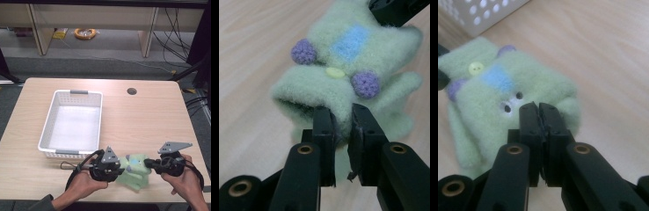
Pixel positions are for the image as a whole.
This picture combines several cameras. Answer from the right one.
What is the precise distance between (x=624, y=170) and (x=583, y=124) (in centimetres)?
5.1

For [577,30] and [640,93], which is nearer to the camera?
[640,93]

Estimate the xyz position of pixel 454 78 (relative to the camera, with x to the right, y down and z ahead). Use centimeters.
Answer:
(-6.0, -1.8, 12.1)

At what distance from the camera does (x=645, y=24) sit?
0.243 metres

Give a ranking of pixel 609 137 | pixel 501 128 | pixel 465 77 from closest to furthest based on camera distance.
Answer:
pixel 501 128
pixel 465 77
pixel 609 137

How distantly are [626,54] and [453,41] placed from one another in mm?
215

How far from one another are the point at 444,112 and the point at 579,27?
7.52 inches

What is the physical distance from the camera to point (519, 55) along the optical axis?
0.422ft

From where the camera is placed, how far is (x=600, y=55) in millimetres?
225

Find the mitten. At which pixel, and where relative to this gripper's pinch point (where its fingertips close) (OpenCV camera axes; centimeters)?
[491, 94], offset (-2.3, -1.3, -0.8)

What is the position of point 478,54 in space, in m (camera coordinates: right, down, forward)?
(-0.047, -0.037, 0.133)

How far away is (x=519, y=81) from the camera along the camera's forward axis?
0.106 meters

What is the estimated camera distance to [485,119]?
0.100 m

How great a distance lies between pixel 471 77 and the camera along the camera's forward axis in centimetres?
12.2

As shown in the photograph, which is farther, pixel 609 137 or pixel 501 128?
pixel 609 137

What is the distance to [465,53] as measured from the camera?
0.425 feet

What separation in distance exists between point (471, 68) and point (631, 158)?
5.91 inches

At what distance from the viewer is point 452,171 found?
170 millimetres
